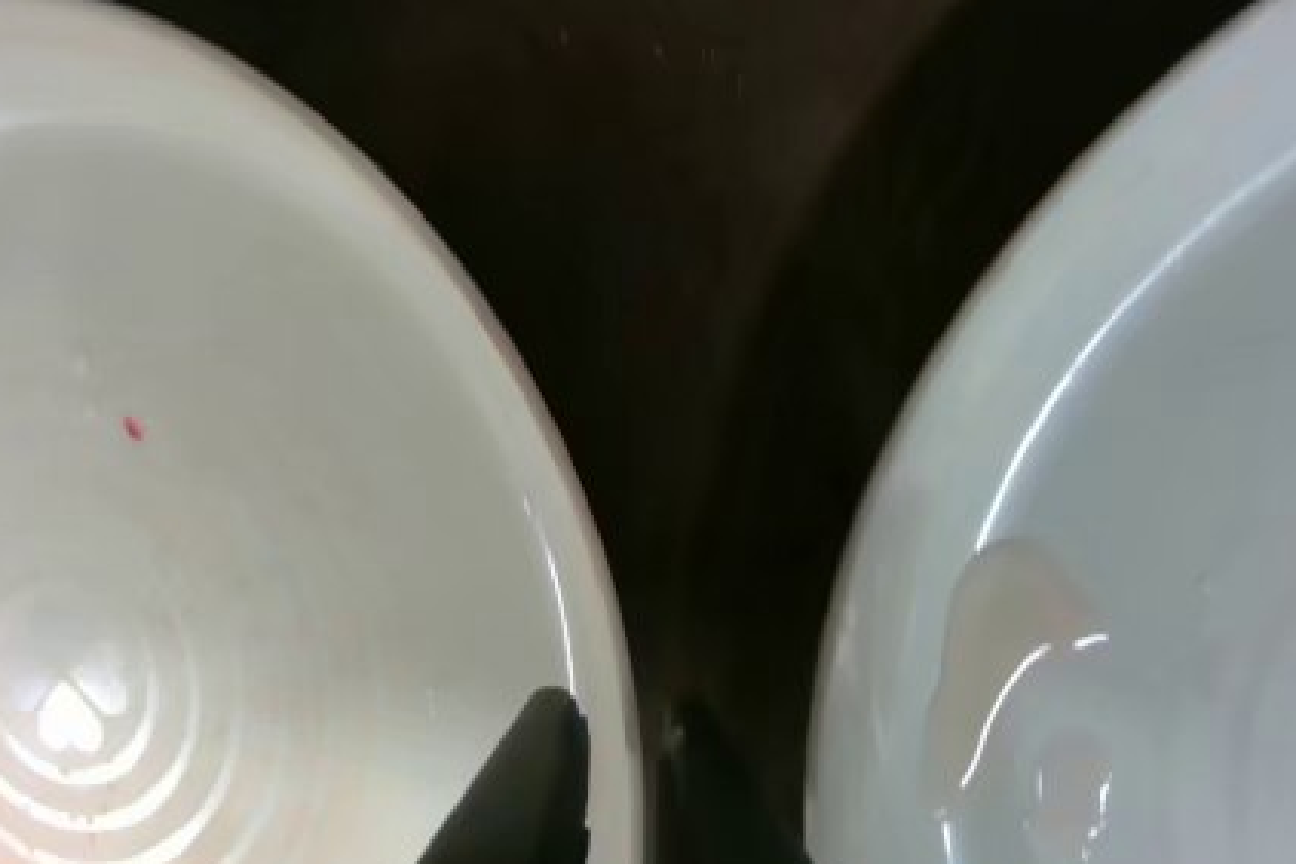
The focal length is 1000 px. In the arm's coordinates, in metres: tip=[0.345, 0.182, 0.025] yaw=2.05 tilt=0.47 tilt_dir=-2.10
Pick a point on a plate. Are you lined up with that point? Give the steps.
Plate: pixel (1211, 706)
Going straight down, the gripper lands at: (677, 646)
Error right in the picture ≈ 0.058 m
Error up in the picture ≈ 0.001 m
Picture right, in the arm's axes = (cos(yaw), sin(yaw)) = (cos(2.05), sin(2.05)) = (-0.461, 0.887)
Picture up, in the arm's axes = (-sin(yaw), cos(yaw)) = (-0.887, -0.461)
Move = error right × picture right + error up × picture up = 0.058 × (-0.461, 0.887) + 0.001 × (-0.887, -0.461) = (-0.028, 0.051) m
New position = tip + move = (0.345, 0.182) + (-0.028, 0.051) = (0.317, 0.233) m
Distance to move = √((-0.028)² + 0.051²) = 0.058 m
Lined up (within 0.02 m)? 0.058 ≥ 0.02, so no
